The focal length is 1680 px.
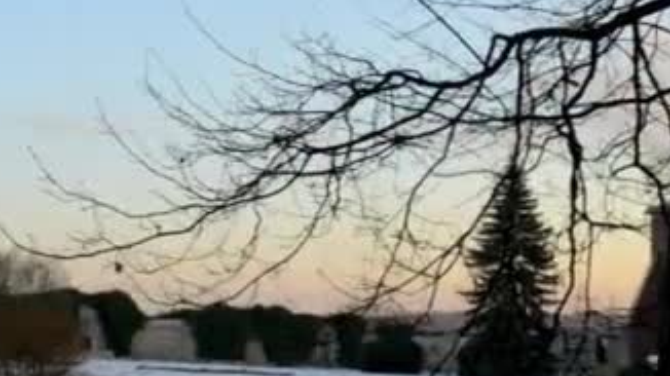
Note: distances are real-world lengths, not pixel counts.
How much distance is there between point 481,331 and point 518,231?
431mm

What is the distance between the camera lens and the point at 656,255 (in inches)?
265

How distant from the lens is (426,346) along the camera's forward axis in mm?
7422

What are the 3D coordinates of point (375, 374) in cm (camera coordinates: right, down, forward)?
(187, 868, 7835)

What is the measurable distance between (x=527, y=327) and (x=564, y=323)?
0.70ft

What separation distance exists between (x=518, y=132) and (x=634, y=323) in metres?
1.40

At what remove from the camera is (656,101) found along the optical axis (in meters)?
6.06

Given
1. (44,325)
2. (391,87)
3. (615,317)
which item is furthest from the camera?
(44,325)

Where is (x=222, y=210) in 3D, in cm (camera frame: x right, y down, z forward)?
(-40, 8, 598)

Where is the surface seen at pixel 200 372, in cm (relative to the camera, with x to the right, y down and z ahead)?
(-629, 865, 7927)

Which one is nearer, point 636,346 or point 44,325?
point 636,346

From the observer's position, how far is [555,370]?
22.7ft

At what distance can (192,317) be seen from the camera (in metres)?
7.42

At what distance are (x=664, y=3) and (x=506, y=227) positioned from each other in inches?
41.4

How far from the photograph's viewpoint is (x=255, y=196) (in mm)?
5975

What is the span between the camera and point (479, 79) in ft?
19.5

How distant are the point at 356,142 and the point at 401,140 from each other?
160mm

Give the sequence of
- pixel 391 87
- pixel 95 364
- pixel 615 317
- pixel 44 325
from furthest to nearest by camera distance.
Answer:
1. pixel 95 364
2. pixel 44 325
3. pixel 615 317
4. pixel 391 87

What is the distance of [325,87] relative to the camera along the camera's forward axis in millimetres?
6176

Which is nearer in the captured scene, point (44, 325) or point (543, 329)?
point (543, 329)

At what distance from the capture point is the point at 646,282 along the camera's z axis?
7.20 m

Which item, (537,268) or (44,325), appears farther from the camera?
(44,325)

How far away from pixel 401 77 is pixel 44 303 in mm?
38562
